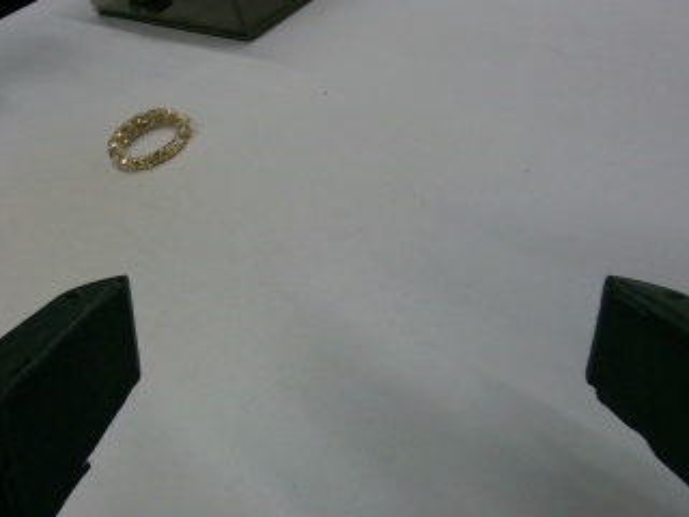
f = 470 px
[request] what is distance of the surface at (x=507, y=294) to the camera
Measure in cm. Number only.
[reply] 15
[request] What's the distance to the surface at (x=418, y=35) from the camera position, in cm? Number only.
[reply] 27
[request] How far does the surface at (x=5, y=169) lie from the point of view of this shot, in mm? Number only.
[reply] 268
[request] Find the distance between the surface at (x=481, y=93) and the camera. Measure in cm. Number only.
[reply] 22
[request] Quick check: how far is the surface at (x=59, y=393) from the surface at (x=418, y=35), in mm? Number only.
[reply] 266
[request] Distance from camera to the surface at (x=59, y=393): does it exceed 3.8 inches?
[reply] no
